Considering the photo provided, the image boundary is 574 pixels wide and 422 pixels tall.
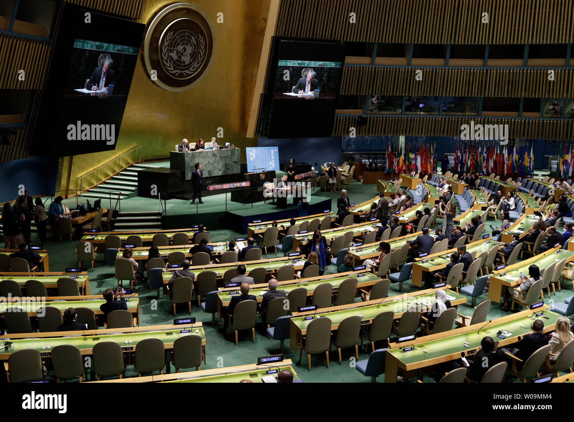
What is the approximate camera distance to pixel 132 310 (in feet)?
26.9

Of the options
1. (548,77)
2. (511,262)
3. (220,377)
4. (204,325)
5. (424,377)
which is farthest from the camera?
(548,77)

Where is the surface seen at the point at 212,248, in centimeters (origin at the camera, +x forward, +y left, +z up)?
(1202, 175, -88)

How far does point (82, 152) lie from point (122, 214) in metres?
2.70

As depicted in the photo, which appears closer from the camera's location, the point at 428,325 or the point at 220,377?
the point at 220,377

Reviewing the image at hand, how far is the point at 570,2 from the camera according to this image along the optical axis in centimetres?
2278

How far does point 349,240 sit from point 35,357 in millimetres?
8422

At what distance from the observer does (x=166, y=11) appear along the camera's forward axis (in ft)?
66.8

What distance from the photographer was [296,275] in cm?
1029

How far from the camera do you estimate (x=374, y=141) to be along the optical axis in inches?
1077

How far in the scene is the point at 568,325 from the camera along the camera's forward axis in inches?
278

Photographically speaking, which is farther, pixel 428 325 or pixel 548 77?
pixel 548 77

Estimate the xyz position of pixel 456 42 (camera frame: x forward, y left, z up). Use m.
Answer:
(24.16, -8.01, 7.94)

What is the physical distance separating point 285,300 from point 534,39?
21254mm

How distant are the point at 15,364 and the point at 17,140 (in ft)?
36.5

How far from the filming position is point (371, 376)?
6926 mm

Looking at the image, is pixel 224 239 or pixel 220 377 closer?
pixel 220 377

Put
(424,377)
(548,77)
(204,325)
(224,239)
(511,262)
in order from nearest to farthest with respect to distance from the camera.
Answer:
1. (424,377)
2. (204,325)
3. (511,262)
4. (224,239)
5. (548,77)

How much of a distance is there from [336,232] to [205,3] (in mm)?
13267

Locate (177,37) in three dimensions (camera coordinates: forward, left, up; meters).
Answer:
(20.98, 4.50, 7.10)

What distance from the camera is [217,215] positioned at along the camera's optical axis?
637 inches

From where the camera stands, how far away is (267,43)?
72.7 feet

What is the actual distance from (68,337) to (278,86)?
54.7 feet
